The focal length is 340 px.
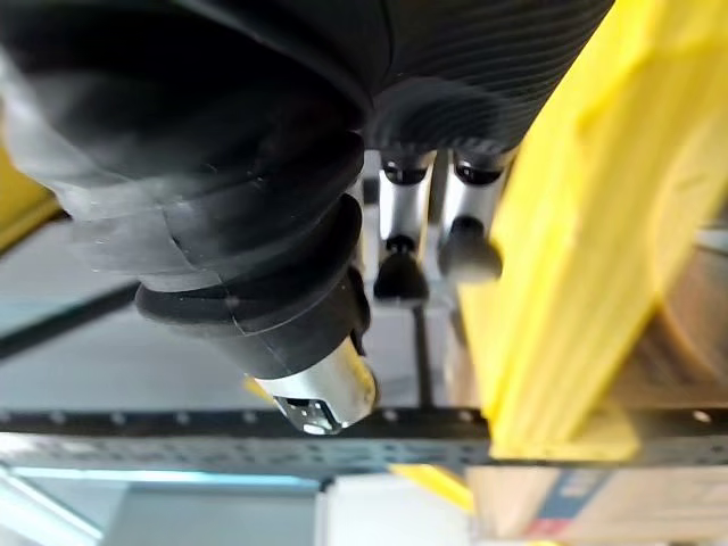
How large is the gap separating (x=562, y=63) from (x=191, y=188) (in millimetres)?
75

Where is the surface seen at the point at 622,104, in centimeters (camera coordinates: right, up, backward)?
(14.4, 9.9, -18.3)

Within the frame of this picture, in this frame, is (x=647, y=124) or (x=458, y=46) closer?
(x=458, y=46)

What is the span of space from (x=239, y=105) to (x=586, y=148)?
0.223 meters

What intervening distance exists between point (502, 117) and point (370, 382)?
0.092m

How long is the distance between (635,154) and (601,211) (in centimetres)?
3.4

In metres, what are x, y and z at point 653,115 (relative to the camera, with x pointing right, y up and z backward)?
(0.161, 0.093, -0.183)

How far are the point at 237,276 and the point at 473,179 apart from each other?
0.090 meters

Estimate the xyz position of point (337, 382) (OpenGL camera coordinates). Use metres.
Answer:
(-0.005, -0.029, -0.103)

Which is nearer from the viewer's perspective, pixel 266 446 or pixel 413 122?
pixel 413 122

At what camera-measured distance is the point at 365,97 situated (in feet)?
0.208

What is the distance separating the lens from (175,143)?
1.81 inches

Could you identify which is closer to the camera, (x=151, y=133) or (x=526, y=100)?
(x=151, y=133)

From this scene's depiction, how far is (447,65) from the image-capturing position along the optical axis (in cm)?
6.5

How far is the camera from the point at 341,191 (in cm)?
6.4

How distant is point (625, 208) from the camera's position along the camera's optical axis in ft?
0.688

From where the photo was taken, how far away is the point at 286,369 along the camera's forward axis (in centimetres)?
8.8

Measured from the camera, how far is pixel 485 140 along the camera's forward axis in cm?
8.5

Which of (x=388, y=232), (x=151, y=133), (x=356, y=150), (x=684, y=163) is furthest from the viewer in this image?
(x=684, y=163)

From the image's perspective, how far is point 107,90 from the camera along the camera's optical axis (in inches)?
1.60

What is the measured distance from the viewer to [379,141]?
0.084 meters

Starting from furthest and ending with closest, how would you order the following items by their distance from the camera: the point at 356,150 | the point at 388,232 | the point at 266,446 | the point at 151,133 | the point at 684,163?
the point at 266,446
the point at 684,163
the point at 388,232
the point at 356,150
the point at 151,133

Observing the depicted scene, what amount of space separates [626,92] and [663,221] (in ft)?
0.279
